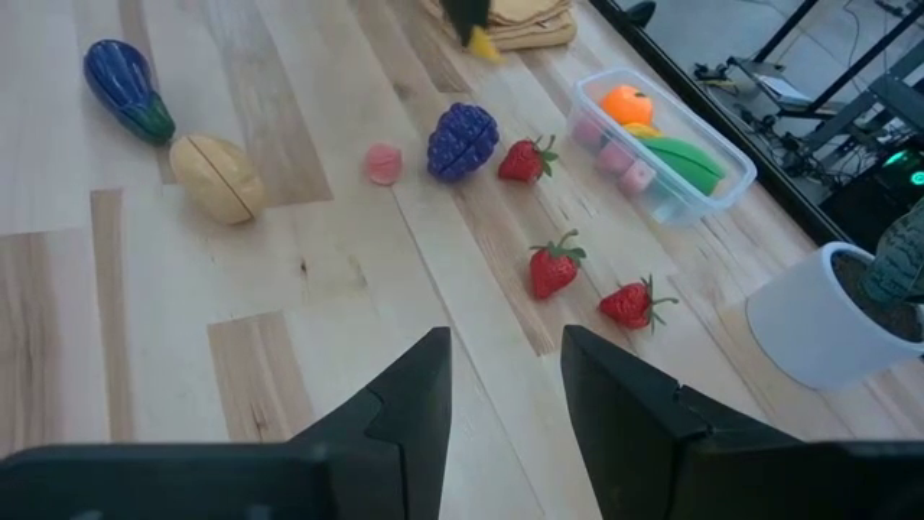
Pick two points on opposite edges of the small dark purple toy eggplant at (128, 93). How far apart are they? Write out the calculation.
True size ≈ 3.4 cm
Opposite edges: (112, 111), (149, 73)
Size in pixels = √((149 − 112)² + (111 − 73)²) = 53 px
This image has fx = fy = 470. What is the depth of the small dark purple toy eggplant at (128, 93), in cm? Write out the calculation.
Depth = focal length × true size ÷ size in pixels = 470 × 3.4 ÷ 53 = 30.2 cm
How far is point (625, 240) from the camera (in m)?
0.401
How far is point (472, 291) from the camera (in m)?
0.314
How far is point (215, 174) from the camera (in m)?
0.256
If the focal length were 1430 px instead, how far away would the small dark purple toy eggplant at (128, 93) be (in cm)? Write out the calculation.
Depth = focal length × true size ÷ size in pixels = 1430 × 3.4 ÷ 53 = 91.7 cm
